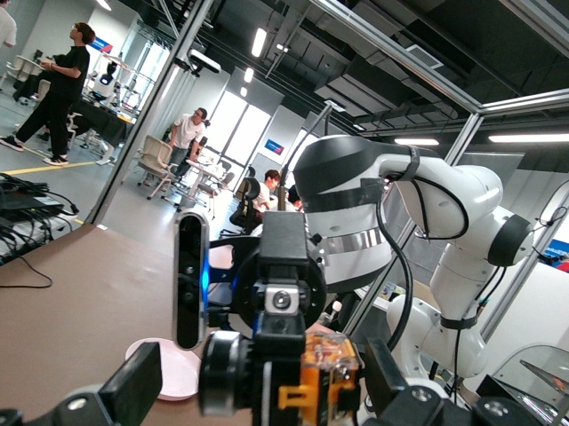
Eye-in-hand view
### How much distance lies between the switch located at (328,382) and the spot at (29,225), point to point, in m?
Around 1.194 m, point to point.

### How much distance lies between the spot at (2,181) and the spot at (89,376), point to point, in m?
Around 0.781 m, point to point.

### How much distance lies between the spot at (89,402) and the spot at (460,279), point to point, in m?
Around 0.729 m, point to point.

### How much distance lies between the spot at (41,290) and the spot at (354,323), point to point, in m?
Around 1.221 m, point to point.

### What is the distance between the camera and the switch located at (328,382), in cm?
Somewhere near 13.6 cm.

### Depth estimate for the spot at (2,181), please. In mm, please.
I'd estimate 1073 mm.

